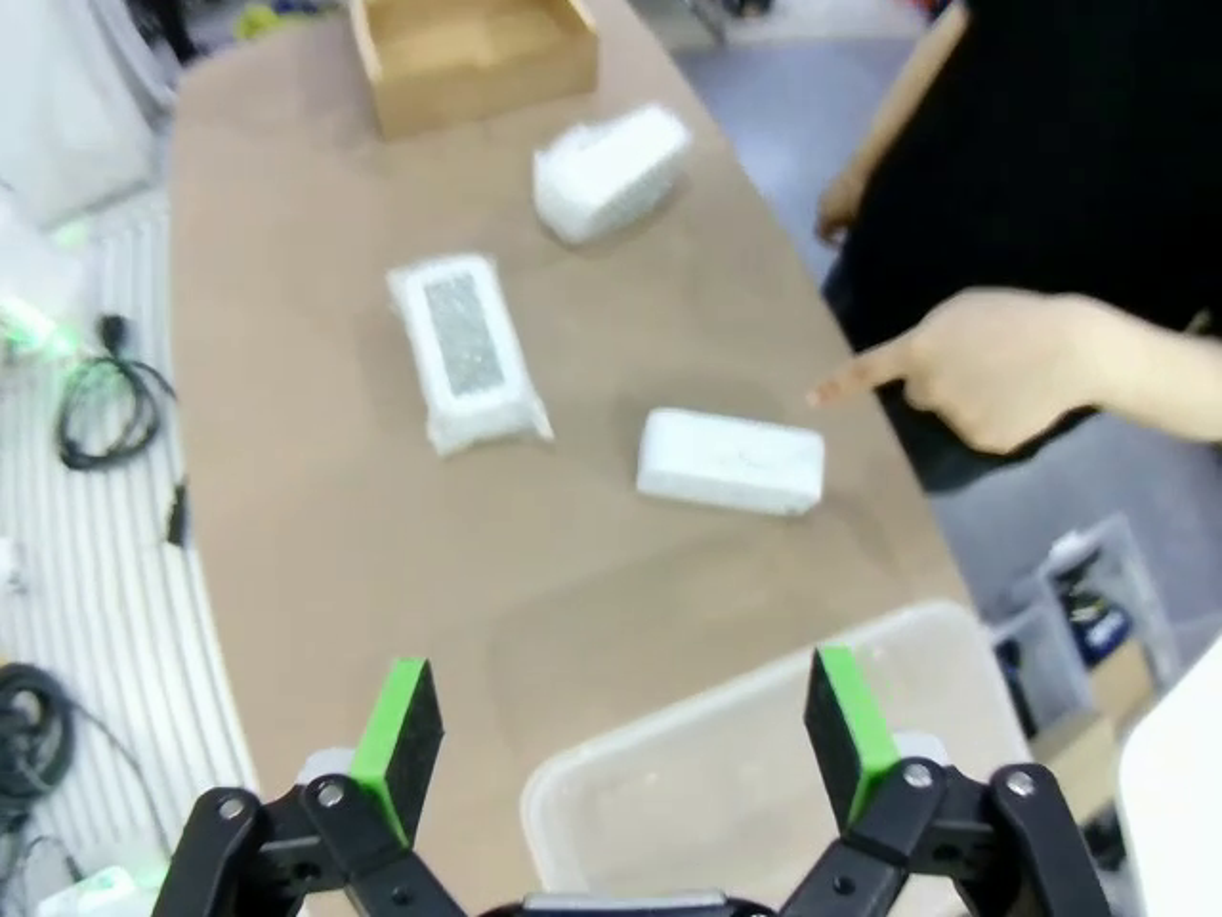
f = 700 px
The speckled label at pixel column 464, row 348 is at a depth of 51.5 centimetres.
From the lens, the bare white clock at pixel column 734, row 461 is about 48.7 centimetres away.
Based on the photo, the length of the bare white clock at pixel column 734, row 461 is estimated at 13.5 centimetres.
